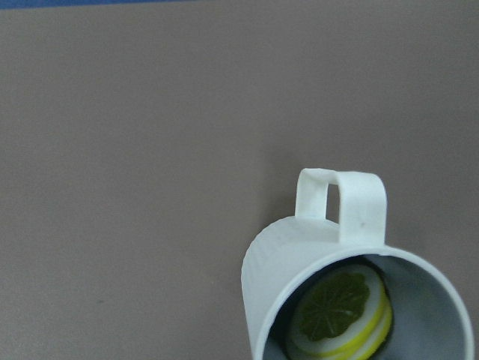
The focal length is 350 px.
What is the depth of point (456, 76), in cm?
22.2
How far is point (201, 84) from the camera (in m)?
0.211
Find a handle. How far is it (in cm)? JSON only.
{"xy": [361, 221], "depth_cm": 13.8}
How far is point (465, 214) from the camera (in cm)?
22.7
